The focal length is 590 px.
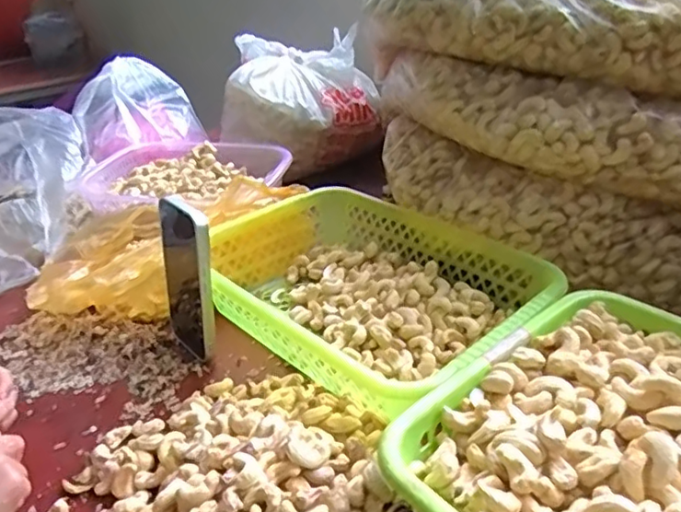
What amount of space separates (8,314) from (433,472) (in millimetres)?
537

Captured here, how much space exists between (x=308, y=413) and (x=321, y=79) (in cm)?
66.6

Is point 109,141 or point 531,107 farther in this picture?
point 109,141

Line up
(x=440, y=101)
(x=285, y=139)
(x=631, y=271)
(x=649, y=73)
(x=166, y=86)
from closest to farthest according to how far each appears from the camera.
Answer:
(x=649, y=73) → (x=631, y=271) → (x=440, y=101) → (x=285, y=139) → (x=166, y=86)

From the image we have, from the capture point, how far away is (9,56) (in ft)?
6.587

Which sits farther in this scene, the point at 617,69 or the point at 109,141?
the point at 109,141

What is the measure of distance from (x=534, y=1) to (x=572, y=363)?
0.349m

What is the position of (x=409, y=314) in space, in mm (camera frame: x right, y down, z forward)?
(68, 57, 583)

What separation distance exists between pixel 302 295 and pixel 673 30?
0.422m

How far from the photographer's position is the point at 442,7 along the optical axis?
0.633 metres

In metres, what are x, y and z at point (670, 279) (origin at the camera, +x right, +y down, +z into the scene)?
(0.316, 0.022, 0.569)

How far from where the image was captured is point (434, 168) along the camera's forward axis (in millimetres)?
685

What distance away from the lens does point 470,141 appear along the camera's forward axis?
24.42 inches

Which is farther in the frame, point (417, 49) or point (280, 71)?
point (280, 71)

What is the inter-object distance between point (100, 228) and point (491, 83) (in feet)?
1.583

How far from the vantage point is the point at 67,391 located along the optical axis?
562mm

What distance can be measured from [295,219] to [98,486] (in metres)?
0.366

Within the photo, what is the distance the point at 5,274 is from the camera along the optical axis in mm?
737

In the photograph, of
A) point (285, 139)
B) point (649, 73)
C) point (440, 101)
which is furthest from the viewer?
point (285, 139)

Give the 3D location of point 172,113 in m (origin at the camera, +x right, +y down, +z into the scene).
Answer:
(-0.295, -0.250, 1.045)

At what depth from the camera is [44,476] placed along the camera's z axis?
469 mm

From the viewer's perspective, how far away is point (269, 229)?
0.693 m

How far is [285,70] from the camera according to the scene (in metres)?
0.985
